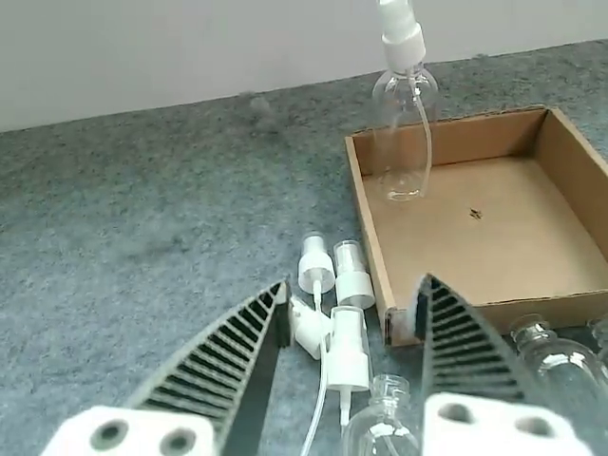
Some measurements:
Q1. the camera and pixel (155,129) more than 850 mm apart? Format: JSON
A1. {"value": false}

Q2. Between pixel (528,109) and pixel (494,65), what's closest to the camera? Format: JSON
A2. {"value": "pixel (528,109)"}

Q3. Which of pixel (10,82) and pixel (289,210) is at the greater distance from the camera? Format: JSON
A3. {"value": "pixel (10,82)"}

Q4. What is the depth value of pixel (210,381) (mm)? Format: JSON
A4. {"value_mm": 91}

